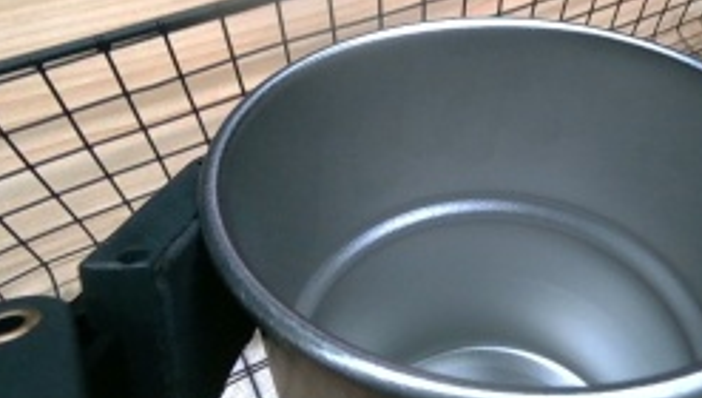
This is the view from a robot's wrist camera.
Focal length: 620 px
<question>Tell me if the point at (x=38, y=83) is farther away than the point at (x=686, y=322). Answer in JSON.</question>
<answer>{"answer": true}</answer>
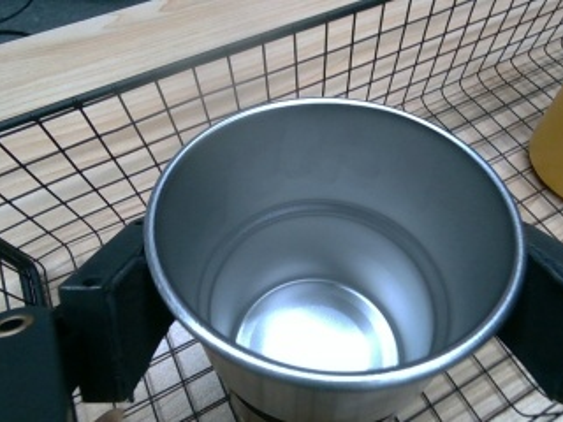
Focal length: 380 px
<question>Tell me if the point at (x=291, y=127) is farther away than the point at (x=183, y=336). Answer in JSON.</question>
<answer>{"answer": false}</answer>
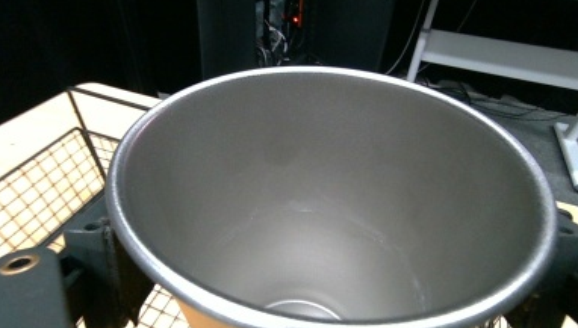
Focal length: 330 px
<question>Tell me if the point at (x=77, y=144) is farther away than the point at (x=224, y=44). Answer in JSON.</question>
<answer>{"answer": false}</answer>
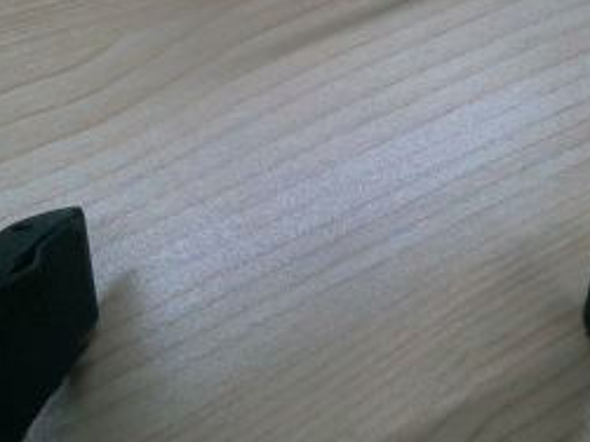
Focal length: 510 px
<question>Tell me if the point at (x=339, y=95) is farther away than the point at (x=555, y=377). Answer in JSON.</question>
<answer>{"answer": true}</answer>
